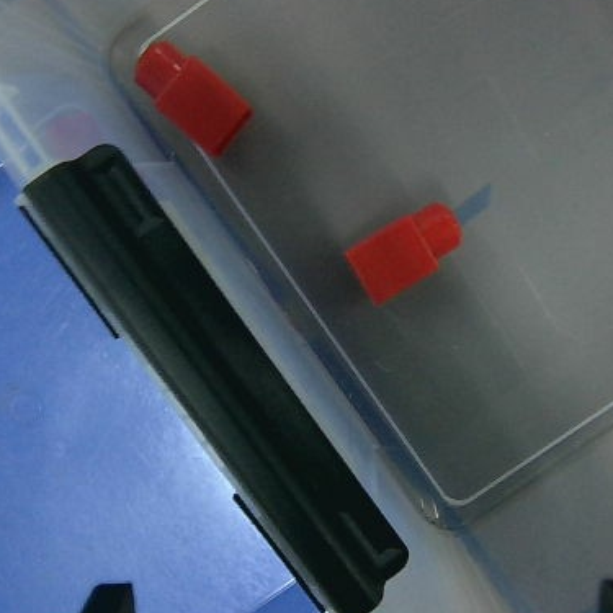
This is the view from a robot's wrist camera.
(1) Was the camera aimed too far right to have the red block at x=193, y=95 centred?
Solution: yes
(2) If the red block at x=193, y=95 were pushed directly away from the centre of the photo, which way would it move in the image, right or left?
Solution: left
